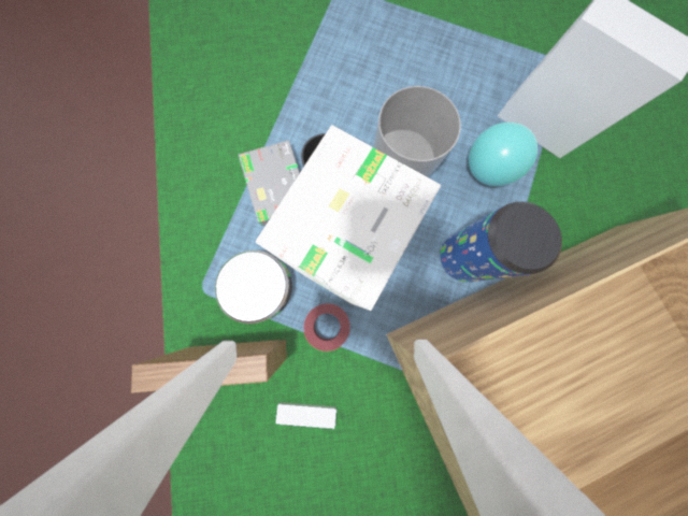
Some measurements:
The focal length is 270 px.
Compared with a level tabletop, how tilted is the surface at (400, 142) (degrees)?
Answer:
0
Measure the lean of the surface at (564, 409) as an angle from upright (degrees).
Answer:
90
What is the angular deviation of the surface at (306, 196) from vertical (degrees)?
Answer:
90
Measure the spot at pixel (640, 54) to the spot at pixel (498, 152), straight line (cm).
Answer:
13.1
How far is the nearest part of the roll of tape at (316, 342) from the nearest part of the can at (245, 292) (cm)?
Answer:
2.9
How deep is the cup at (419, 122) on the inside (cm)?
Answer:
7.4
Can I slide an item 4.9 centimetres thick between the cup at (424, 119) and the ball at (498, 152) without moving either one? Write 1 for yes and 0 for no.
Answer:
0
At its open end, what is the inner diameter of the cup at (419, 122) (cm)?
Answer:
8.8
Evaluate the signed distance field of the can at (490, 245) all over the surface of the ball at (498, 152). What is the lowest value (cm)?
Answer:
5.9
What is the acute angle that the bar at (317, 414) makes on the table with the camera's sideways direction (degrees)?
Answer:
5
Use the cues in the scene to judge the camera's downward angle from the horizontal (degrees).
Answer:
81
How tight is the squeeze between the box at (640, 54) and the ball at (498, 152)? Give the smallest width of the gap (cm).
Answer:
4.2
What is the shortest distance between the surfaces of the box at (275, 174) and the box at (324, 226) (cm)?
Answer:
3.9
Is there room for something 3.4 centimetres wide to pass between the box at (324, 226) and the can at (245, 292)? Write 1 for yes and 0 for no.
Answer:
0
